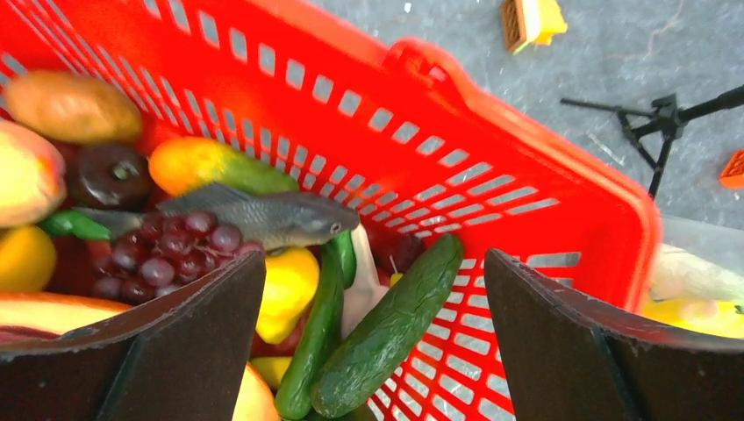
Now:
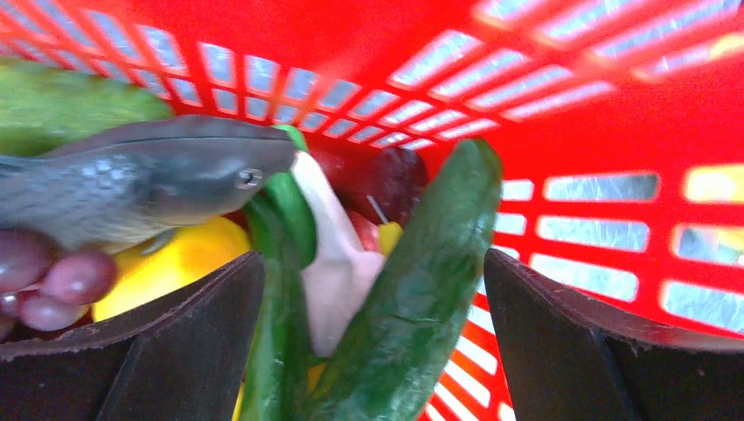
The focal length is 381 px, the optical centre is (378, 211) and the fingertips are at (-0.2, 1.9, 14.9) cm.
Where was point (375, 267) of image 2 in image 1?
[384, 292]
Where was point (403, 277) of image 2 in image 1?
[400, 292]
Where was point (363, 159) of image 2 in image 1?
[391, 237]
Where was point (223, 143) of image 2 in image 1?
[327, 208]
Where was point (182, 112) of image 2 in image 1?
[302, 190]
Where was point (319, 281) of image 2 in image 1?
[352, 300]
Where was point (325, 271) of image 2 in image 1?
[356, 294]
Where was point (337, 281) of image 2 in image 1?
[361, 301]
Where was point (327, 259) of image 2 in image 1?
[359, 288]
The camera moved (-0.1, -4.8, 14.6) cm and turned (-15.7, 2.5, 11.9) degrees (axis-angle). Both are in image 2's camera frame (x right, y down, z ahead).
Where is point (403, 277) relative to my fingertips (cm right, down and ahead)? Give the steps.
Same point in image 1: (400, 292)
Lens distortion: small
With the camera's turn undone = (400, 292) rotated by (15.7, -2.5, -11.9) degrees = (388, 183)
Shift in y = 183 - 277 = -94 px
Pixels from centre = 183 - 211 = -28 px
Depth = (focal length * move down - pixels from centre * move ahead) / shift = (381 * (-4.8) - (-28) * 14.6) / (-94) = (-1828.8 - (-408.8)) / (-94) = -1420 / (-94) = 15.1 cm
Right of the camera = (x - centre x) * depth / focal length = (403 - 378) * 15.1 / 381 = 1.0 cm
Down from the camera = (y - centre y) * depth / focal length = (277 - 211) * 15.1 / 381 = 2.6 cm
Offset = (right, down, depth) - fingertips = (1.0, 2.6, 15.1) - (-0.2, 1.9, 14.9) = (1.2, 0.7, 0.2) cm
Between the fingers? yes
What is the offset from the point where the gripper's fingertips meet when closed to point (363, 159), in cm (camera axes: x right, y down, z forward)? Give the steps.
Same point in image 1: (391, 237)
Lens distortion: small
With the camera's turn undone = (391, 237) rotated by (15.7, -2.5, -11.9) degrees = (369, 131)
Shift in y = 131 - 159 = -28 px
Pixels from centre = 131 - 211 = -80 px
Depth = (focal length * move down - pixels from centre * move ahead) / shift = (381 * (-4.8) - (-80) * 14.6) / (-28) = (-1828.8 - (-1168)) / (-28) = -660.8 / (-28) = 23.6 cm
Right of the camera = (x - centre x) * depth / focal length = (363 - 378) * 23.6 / 381 = -0.9 cm
Down from the camera = (y - centre y) * depth / focal length = (159 - 211) * 23.6 / 381 = -3.2 cm
Offset = (right, down, depth) - fingertips = (-0.9, -3.2, 23.6) - (-0.2, 1.9, 14.9) = (-0.7, -5.1, 8.7) cm
Between the fingers? no
